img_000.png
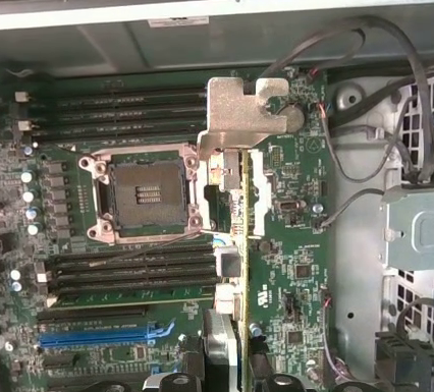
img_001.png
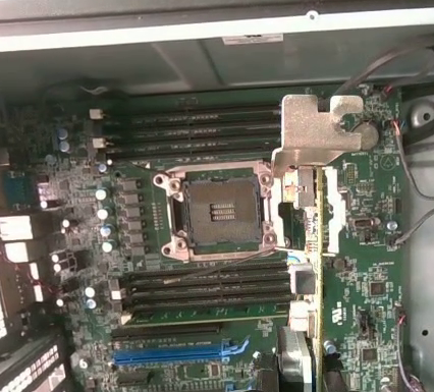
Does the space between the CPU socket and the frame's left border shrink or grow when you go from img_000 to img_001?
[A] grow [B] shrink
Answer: [A] grow
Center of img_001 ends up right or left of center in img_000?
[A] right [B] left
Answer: [B] left
